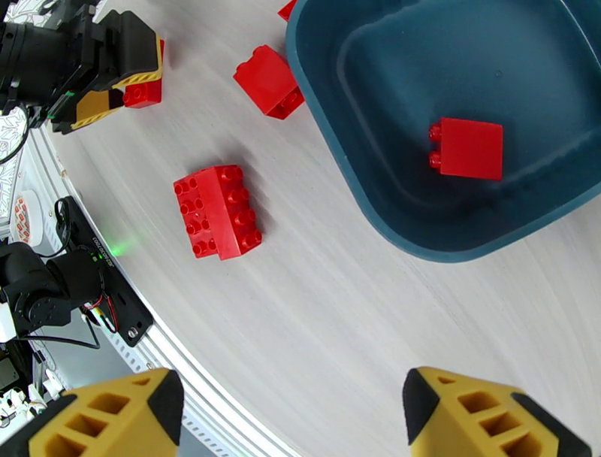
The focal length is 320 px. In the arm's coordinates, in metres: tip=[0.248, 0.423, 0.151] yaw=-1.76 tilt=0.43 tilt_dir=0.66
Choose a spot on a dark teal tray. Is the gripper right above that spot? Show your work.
Dark teal tray: at (382, 68)
Spot straight below the gripper: (365, 265)
Error right in the image ≈ 0.012 m
Error up in the image ≈ 0.135 m
Image right, in the arm's axes = (cos(yaw), sin(yaw)) = (cos(-1.76), sin(-1.76)) = (-0.188, -0.982)
Image up, in the arm's axes = (-sin(yaw), cos(yaw)) = (0.982, -0.188)
Move = error right · image right + error up · image up = 0.012 · (-0.188, -0.982) + 0.135 · (0.982, -0.188) = (0.130, -0.037) m
Target = tip + move = (0.248, 0.423) + (0.130, -0.037) = (0.378, 0.386) m
Distance to move = √(0.130² + (-0.037)²) = 0.135 m
Lined up (within 0.02 m)? 0.135 ≥ 0.02, so no
